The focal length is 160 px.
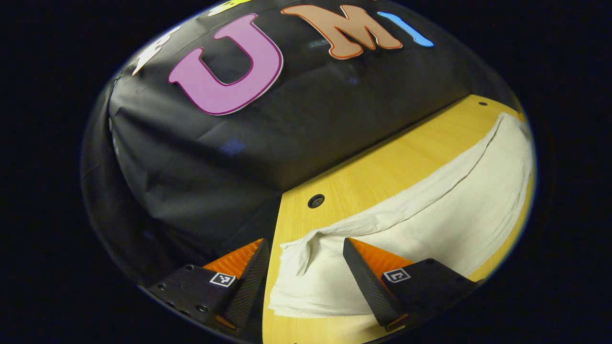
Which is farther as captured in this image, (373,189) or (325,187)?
(325,187)

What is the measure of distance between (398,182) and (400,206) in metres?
0.091

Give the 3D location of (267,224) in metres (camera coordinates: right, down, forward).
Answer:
(-0.144, 0.211, 0.535)

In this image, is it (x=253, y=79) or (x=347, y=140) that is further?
(x=347, y=140)

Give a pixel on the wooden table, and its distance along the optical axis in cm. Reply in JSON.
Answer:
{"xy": [382, 167], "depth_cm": 37.9}

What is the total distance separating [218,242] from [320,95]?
0.654 metres

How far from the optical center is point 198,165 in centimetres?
37.5

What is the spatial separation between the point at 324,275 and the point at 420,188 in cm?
25.5

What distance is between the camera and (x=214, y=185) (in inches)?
16.58

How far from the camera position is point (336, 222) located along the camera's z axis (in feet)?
1.032

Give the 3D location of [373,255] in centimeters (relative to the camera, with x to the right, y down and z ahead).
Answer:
(5.5, 7.3, 9.8)

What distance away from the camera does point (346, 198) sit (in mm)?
362

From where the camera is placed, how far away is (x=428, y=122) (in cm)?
39.7

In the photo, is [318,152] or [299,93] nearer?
[299,93]

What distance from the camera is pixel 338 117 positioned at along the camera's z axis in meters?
0.374

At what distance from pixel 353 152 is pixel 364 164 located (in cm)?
5.7

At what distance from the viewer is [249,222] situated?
1.675 ft

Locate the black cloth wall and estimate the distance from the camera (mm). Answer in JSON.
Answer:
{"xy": [229, 157], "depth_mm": 397}

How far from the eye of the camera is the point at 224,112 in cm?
31.9
